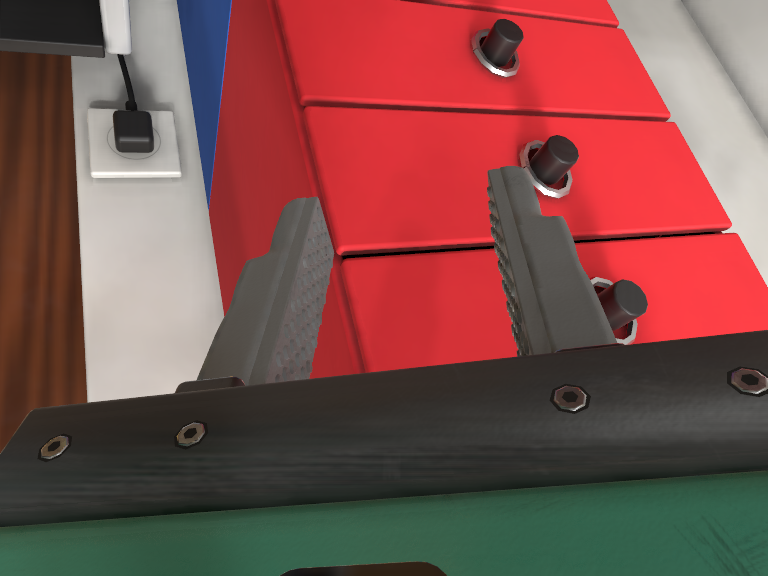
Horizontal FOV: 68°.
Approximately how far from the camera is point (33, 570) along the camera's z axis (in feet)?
0.212

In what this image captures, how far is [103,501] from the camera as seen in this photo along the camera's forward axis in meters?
0.072

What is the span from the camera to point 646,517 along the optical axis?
5.6 centimetres

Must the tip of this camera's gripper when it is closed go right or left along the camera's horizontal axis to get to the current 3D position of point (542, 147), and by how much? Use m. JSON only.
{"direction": "right", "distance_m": 0.062}

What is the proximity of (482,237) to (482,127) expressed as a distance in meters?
0.061

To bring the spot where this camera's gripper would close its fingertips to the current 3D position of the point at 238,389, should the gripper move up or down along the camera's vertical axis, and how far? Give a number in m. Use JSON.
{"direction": "down", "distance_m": 0.036}

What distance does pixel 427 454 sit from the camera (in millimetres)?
68

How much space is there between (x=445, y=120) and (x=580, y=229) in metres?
0.077

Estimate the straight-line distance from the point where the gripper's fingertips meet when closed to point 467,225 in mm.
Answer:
71

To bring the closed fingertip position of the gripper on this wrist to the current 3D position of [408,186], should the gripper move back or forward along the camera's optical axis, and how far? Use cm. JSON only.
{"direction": "forward", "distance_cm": 6.5}

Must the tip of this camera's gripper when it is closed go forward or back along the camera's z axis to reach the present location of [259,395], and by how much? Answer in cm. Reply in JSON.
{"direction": "back", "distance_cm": 8.2}

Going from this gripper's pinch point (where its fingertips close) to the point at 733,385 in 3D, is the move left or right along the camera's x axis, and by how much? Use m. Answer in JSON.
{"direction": "right", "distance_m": 0.035}

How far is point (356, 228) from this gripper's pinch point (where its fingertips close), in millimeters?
50

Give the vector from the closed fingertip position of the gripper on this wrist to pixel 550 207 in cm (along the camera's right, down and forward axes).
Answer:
(6.7, -1.4, 8.6)

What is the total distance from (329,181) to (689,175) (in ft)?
0.641

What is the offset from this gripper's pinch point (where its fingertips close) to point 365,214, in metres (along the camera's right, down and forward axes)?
(-0.013, -0.006, 0.052)

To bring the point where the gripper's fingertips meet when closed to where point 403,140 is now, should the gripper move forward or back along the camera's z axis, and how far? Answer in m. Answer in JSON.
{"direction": "forward", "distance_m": 0.076}

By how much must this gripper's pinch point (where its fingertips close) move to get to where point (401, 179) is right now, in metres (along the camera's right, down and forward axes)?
(0.001, -0.022, 0.066)

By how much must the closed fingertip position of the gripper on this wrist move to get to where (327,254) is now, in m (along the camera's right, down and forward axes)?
(-0.022, 0.012, -0.003)

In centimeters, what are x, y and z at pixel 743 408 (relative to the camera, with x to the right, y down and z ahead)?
(4.1, 1.4, 6.5)
